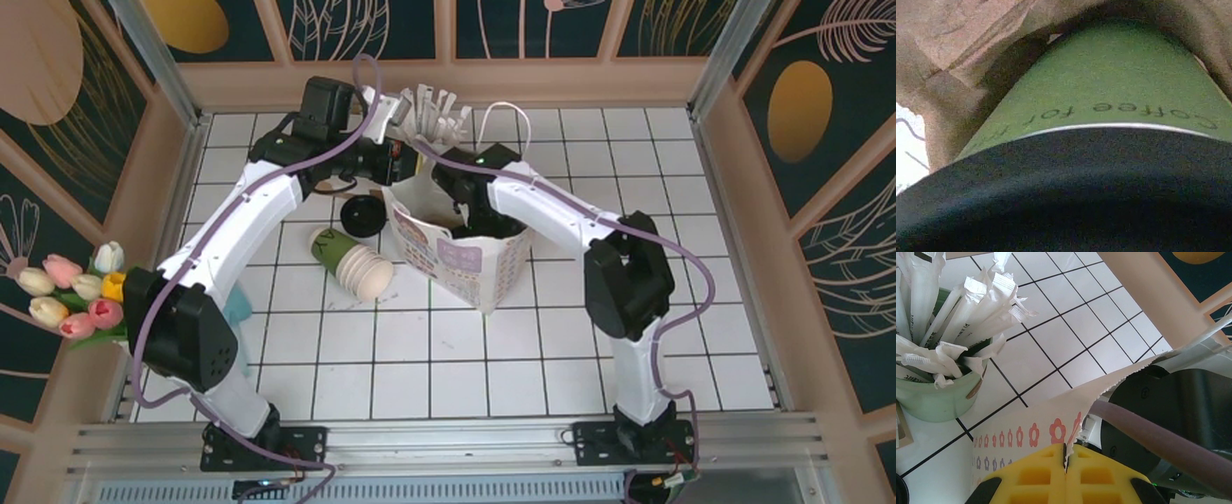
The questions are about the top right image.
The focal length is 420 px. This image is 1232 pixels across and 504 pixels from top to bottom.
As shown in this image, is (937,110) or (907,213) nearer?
(907,213)

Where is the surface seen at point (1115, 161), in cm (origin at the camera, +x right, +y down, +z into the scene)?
(0.7, 0.5, 5.4)

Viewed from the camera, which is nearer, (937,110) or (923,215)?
(923,215)

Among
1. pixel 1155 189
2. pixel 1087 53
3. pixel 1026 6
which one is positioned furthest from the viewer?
pixel 1026 6

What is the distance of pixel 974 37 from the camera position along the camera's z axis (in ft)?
0.437

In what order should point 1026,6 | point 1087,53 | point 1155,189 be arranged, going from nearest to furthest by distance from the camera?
point 1155,189, point 1087,53, point 1026,6

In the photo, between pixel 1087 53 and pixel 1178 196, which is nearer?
pixel 1178 196

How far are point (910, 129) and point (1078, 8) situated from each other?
0.280 ft

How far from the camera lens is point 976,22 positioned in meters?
0.135

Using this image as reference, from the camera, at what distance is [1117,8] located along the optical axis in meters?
0.141

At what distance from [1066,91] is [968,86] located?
0.220 ft

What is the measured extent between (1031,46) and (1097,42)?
0.126 ft

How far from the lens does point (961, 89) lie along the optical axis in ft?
0.478

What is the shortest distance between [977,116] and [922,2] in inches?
1.64

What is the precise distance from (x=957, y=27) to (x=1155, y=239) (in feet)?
0.344

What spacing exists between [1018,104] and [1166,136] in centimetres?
3.8

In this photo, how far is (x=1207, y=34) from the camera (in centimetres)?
13.7

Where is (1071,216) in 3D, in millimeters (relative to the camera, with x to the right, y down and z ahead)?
(1, 12, 57)

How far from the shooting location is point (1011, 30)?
134mm

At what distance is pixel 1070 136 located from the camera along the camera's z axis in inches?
2.38

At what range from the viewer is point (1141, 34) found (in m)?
0.122

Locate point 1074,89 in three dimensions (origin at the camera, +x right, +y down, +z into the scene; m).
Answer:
(0.002, -0.007, 0.083)

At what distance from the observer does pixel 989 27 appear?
132 millimetres
